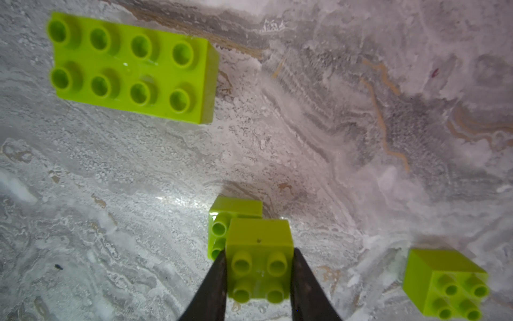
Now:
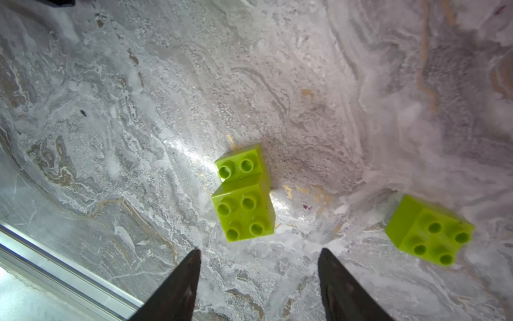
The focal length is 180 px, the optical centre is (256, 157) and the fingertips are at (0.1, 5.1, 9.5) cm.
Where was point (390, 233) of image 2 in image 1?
[408, 293]
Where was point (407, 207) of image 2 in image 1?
[416, 267]
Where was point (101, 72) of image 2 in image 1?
[68, 223]
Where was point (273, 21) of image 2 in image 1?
[231, 133]
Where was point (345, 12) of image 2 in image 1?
[297, 109]
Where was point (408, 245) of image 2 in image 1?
[432, 310]
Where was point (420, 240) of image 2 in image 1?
[443, 302]
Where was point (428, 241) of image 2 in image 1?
[450, 301]
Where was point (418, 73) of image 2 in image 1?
[383, 142]
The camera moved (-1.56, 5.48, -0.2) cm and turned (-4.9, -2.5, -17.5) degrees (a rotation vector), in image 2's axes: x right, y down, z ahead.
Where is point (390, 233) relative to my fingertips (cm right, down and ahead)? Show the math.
In image 1: (408, 293)
Lens distortion: small
With the camera's turn undone = (408, 293) rotated by (4.9, 2.5, 17.5) degrees = (366, 312)
Disparity in y = 312 - 233 = 79 px
Pixels from centre = 312 - 157 = 155 px
Depth = (focal length × move down - pixels from centre × move ahead) / disparity = (180 × 5.48 - 155 × (-0.2)) / 79 = (986.4 - (-31)) / 79 = 1017.4 / 79 = 12.9 cm
Right of the camera ≈ 9.6 cm
Down from the camera ≈ 5.1 cm
From the fingertips = (right, down, depth) - fingertips = (9.6, 5.1, 12.9) - (0.1, 5.1, 9.5) = (9.5, 0.0, 3.4) cm
Would closing now pinch that exact spot? no
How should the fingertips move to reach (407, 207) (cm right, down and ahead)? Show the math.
In image 1: (416, 267)
Lens distortion: small
With the camera's turn undone = (416, 267) rotated by (4.9, 2.5, 17.5) degrees = (383, 293)
Disparity in y = 293 - 207 = 86 px
Pixels from centre = 293 - 157 = 136 px
Depth = (focal length × move down - pixels from centre × move ahead) / disparity = (180 × 5.48 - 136 × (-0.2)) / 86 = (986.4 - (-27.2)) / 86 = 1013.6 / 86 = 11.8 cm
Right of the camera ≈ 9.9 cm
Down from the camera ≈ 3.1 cm
From the fingertips = (right, down, depth) - fingertips = (9.9, 3.1, 11.8) - (0.1, 5.1, 9.5) = (9.8, -2.0, 2.3) cm
Would closing now pinch that exact spot? no
